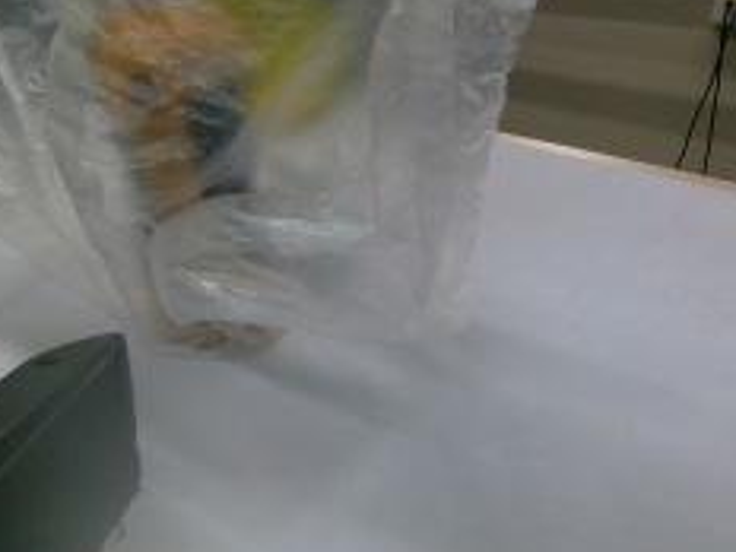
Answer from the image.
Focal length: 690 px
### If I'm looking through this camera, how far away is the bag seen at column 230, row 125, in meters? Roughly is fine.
around 0.26 m

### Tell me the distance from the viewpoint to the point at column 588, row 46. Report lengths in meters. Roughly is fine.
around 1.51 m

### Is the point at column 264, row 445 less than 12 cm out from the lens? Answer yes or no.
no

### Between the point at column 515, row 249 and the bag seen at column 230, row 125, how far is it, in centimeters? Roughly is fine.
around 18 cm

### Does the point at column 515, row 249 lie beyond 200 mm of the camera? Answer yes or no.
yes

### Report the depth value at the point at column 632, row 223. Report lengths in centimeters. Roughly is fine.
around 40 cm

